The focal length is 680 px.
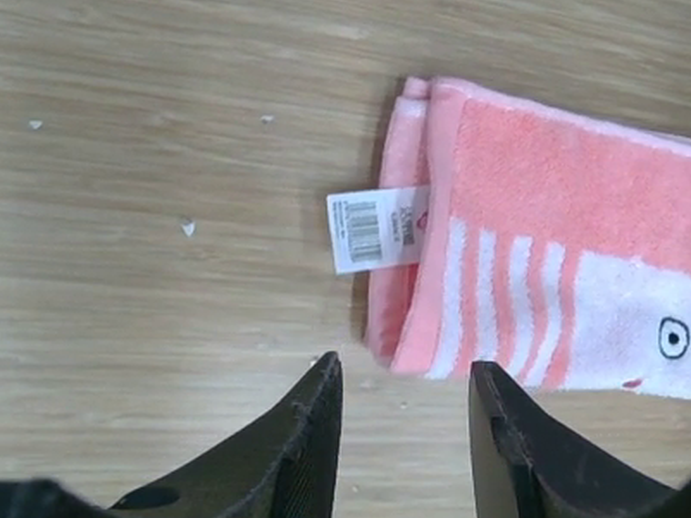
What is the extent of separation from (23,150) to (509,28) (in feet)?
0.649

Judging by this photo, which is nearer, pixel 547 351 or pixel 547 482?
pixel 547 482

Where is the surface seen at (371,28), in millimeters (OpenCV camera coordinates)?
(11, -93, 278)

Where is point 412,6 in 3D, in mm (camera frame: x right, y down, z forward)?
(28, -104, 280)

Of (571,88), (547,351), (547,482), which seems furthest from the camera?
(571,88)

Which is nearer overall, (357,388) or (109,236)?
(109,236)

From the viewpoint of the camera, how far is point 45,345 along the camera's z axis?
0.875 ft

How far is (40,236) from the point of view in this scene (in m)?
0.262

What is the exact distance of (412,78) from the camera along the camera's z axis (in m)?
0.279

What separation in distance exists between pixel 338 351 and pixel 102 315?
93 millimetres

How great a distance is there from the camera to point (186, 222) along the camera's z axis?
0.272 m

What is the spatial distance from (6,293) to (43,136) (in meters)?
0.059

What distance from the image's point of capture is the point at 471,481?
1.016 ft

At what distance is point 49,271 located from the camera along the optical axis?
26.4cm

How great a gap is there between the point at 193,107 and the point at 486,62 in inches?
4.83

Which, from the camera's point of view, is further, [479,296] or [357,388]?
[357,388]

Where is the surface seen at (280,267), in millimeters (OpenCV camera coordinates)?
(-26, 4, 281)

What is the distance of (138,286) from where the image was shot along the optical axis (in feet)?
0.888

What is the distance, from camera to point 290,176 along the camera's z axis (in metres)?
0.278

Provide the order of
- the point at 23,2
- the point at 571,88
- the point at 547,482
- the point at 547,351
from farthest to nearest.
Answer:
the point at 571,88
the point at 547,351
the point at 23,2
the point at 547,482

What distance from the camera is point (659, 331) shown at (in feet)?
0.976

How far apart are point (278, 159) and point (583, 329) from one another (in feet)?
0.486

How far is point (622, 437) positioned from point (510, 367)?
0.101 metres
